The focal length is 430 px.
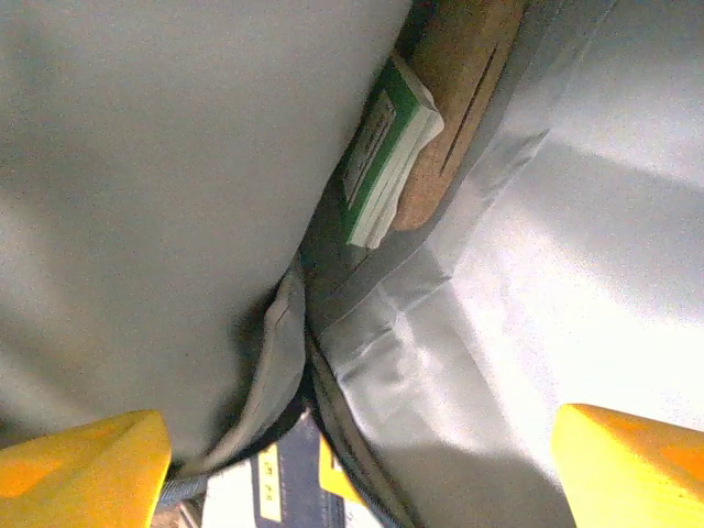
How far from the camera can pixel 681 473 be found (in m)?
0.064

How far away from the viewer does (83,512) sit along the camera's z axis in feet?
0.216

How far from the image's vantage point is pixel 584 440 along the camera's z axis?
81mm

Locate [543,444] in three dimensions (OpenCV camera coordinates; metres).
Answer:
(0.093, 0.090, 0.211)

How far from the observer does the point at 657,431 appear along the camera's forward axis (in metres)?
0.075

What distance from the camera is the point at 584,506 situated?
0.270 ft

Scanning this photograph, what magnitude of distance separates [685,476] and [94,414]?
0.202 metres

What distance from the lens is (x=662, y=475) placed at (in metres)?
0.062

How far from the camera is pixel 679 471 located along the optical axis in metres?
0.065

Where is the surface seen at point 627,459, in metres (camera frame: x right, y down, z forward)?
(0.044, 0.032, 0.069)

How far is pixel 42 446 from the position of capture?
74mm

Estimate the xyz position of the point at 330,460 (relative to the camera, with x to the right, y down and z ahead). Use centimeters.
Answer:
(-2.1, 16.5, 35.9)

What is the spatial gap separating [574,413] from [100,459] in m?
0.087

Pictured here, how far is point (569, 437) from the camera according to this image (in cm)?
8.7

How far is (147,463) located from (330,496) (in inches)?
12.83

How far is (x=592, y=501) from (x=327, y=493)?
0.336 m
